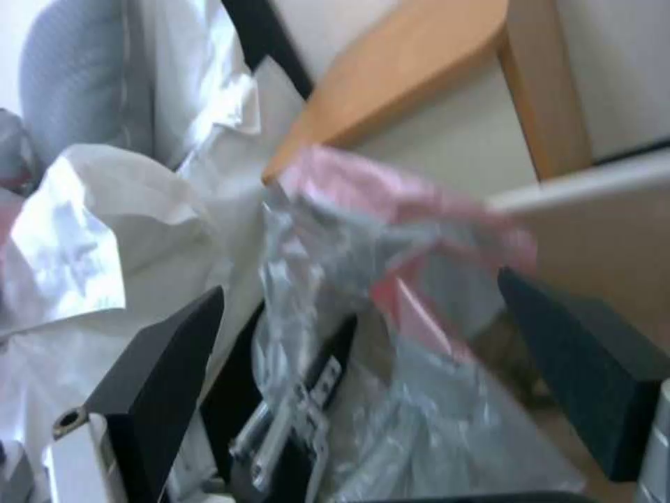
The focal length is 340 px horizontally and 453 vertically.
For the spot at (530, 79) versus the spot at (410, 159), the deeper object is the spot at (410, 159).
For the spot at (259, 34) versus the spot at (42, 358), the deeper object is the spot at (259, 34).
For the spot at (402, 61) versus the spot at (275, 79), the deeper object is the spot at (275, 79).
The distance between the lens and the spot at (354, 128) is 41.6 centimeters.
